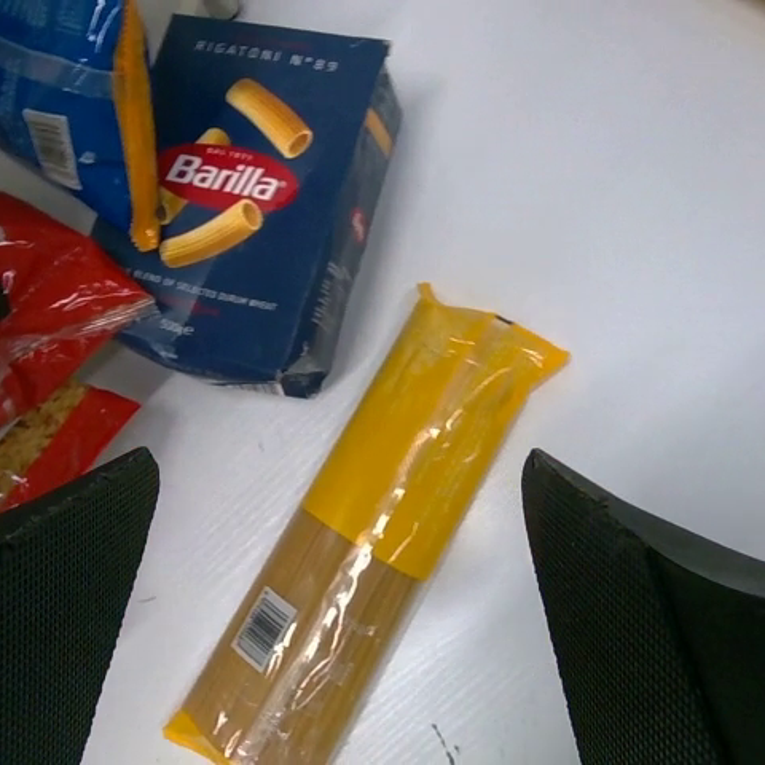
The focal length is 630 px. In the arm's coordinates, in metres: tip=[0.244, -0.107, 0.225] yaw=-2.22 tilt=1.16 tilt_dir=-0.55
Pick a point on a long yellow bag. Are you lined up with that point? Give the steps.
Long yellow bag: at (284, 684)
Going straight down, the gripper lands at: (429, 514)
Gap right in the image ≈ -0.078 m
Gap up in the image ≈ -0.087 m
Image right, in the arm's axes = (cos(yaw), sin(yaw)) = (cos(-2.22), sin(-2.22)) = (-0.605, -0.797)
Image up, in the arm's axes = (-sin(yaw), cos(yaw)) = (0.797, -0.605)
Move = gap right * image right + gap up * image up = -0.078 * (-0.605, -0.797) + (-0.087) * (0.797, -0.605) = (-0.022, 0.115) m
Target = tip + move = (0.244, -0.107) + (-0.022, 0.115) = (0.222, 0.008) m
Length of the move = sqrt((-0.022)^2 + 0.115^2) = 0.117 m
Lined up (within 0.02 m)? 0.117 >= 0.02, so no
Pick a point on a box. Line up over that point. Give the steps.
Box: at (276, 120)
Going straight down, the gripper lands at: (429, 514)
Gap right in the image ≈ -0.074 m
Gap up in the image ≈ 0.208 m
Image right, in the arm's axes = (cos(yaw), sin(yaw)) = (cos(-2.22), sin(-2.22)) = (-0.605, -0.797)
Image up, in the arm's axes = (-sin(yaw), cos(yaw)) = (0.797, -0.605)
Move = gap right * image right + gap up * image up = -0.074 * (-0.605, -0.797) + 0.208 * (0.797, -0.605) = (0.211, -0.067) m
Target = tip + move = (0.244, -0.107) + (0.211, -0.067) = (0.455, -0.174) m
Length of the move = sqrt(0.211^2 + (-0.067)^2) = 0.221 m
Lined up before moving (within 0.02 m)? 0.221 >= 0.02, so no
